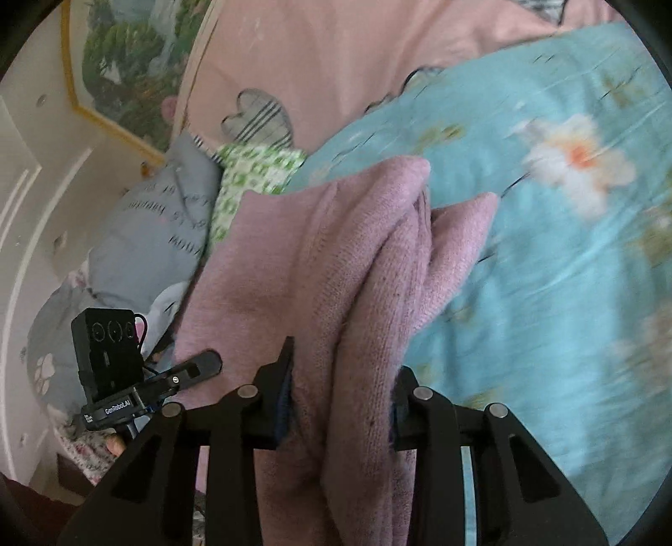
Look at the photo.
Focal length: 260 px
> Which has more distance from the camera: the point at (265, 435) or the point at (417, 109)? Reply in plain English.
The point at (417, 109).
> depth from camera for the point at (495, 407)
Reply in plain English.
Close to 67 mm.
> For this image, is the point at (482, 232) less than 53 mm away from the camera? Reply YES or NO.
NO
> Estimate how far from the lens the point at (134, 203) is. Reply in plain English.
Estimated at 578 mm.
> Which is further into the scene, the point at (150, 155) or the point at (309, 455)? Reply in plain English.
The point at (150, 155) is deeper.
